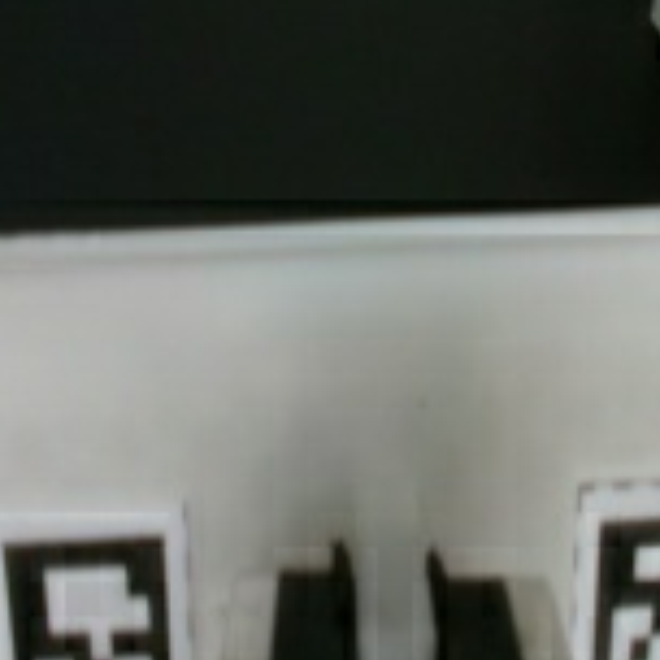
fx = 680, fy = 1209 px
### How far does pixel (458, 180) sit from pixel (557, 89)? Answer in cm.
2.2 centimeters

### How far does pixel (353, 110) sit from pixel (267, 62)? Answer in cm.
1.9 centimeters

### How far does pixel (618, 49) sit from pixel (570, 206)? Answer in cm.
1.9 centimeters

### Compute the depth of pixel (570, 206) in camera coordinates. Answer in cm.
13.8 centimeters

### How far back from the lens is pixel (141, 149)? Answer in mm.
146 millimeters

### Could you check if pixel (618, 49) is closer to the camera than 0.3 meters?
yes

